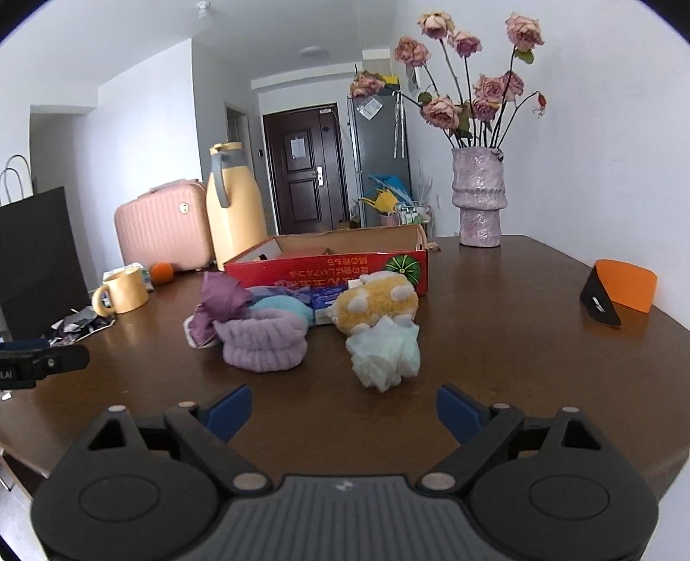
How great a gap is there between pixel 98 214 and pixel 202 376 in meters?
3.78

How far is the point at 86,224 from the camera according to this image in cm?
278.9

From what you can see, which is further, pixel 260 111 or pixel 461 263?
pixel 260 111

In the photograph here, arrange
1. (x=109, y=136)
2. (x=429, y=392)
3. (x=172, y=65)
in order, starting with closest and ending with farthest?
(x=429, y=392) < (x=172, y=65) < (x=109, y=136)

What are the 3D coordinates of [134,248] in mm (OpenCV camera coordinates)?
(-593, -171, 751)

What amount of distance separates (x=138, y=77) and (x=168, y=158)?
1121 mm

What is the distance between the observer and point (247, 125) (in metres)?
3.78

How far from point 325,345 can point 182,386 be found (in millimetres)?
172

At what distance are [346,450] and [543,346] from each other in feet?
0.80

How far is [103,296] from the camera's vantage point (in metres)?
0.56

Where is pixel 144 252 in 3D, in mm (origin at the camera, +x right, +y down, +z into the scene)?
(-560, -159, 757)

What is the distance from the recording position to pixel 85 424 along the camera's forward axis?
24.6cm

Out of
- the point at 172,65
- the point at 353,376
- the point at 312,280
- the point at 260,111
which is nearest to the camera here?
the point at 353,376

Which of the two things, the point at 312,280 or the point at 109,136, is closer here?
the point at 312,280

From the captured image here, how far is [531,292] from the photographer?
44.5 cm

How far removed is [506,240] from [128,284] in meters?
0.92

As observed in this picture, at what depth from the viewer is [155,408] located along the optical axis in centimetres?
27.6

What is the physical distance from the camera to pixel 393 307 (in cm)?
36.3

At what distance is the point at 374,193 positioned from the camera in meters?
2.99

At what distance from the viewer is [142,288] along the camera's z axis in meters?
0.60

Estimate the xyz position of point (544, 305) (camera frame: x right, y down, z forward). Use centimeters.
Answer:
(28.3, -0.6, 39.7)

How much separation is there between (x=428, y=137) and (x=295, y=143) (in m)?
3.10
